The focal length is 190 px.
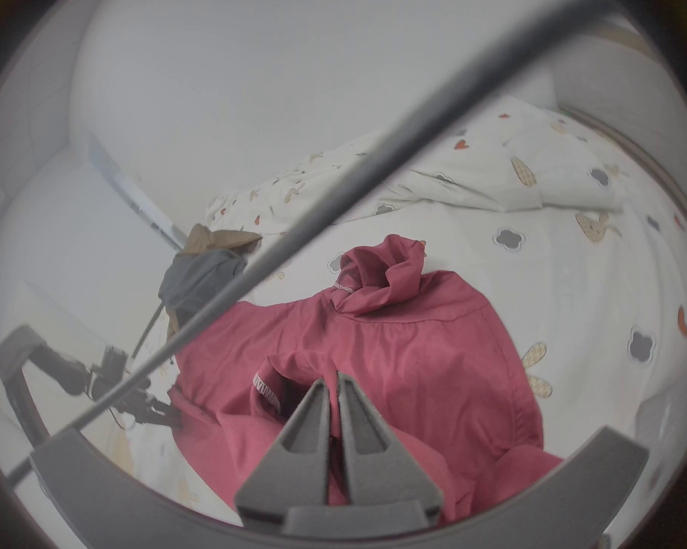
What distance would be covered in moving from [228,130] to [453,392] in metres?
1.307

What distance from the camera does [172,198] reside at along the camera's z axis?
4.367 feet

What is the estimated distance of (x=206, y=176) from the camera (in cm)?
107.7

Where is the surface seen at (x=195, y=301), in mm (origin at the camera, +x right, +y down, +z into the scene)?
(-417, 75, 461)

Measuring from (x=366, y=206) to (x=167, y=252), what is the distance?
3707 mm

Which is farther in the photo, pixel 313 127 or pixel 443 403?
pixel 313 127

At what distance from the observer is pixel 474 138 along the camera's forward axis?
1.113ft

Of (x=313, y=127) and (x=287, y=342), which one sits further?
(x=313, y=127)

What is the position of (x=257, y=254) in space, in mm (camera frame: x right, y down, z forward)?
(-269, -64, 575)

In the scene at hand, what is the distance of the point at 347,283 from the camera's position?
232mm

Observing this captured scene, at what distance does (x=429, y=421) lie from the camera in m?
0.142

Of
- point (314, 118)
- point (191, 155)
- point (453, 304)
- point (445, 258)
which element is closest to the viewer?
point (453, 304)

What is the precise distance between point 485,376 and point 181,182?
191.8 cm

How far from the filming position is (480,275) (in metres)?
0.217

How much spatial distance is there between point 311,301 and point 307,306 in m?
0.011

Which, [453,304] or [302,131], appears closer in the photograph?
[453,304]

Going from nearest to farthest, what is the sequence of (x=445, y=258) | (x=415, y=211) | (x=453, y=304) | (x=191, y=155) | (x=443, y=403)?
(x=443, y=403) → (x=453, y=304) → (x=445, y=258) → (x=415, y=211) → (x=191, y=155)

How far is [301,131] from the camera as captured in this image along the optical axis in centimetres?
75.5

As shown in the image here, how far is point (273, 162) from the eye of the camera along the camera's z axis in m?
0.910

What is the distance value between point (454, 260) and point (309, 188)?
41.3cm

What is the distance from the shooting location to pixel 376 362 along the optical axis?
0.203m

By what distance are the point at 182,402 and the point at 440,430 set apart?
43.0cm

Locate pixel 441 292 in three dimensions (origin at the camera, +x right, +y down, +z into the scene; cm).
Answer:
(11.9, 2.1, 22.0)
